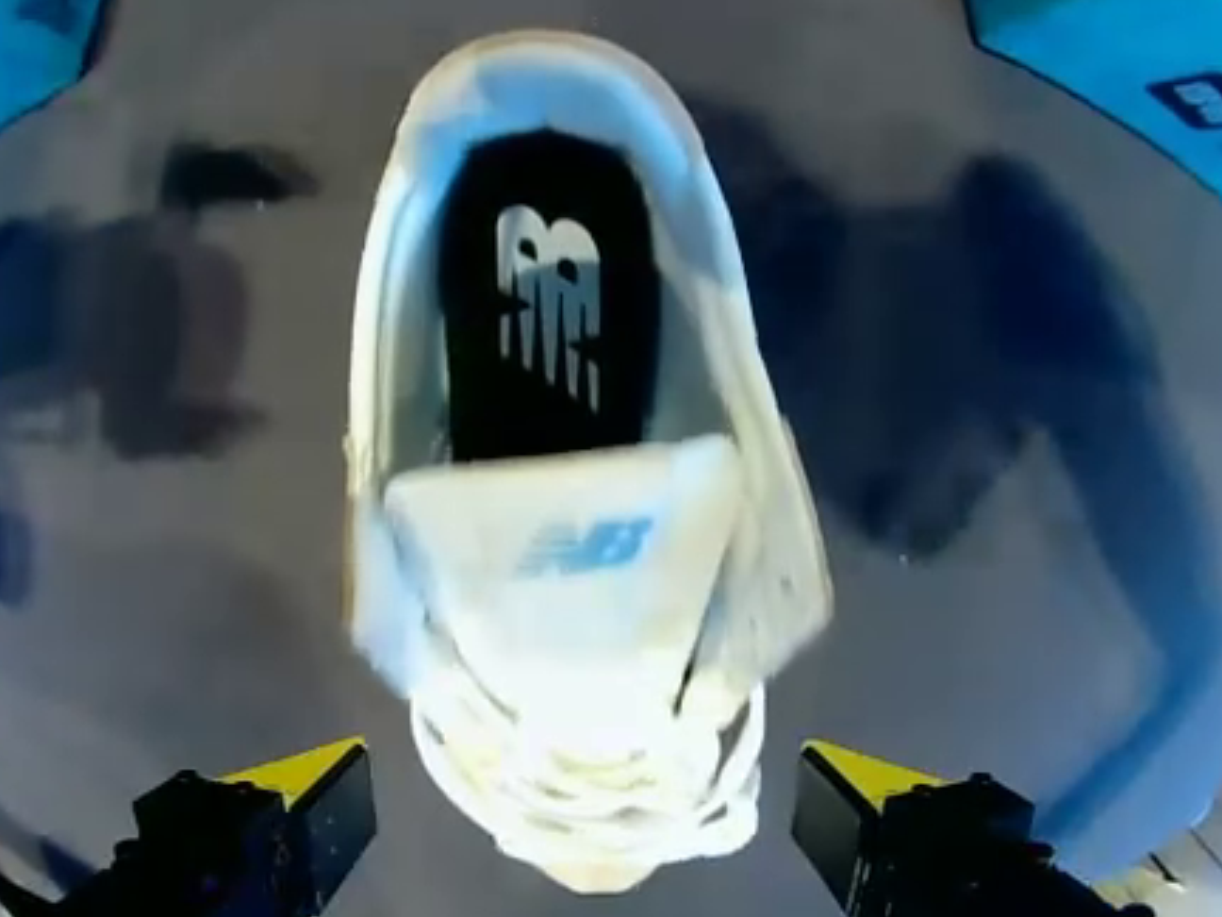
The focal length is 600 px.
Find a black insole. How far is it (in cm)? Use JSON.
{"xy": [550, 275], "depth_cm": 15.2}
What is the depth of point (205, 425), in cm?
20.1
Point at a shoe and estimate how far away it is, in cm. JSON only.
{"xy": [586, 561], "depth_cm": 11.6}
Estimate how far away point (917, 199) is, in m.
0.180
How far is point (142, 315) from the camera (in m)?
0.183
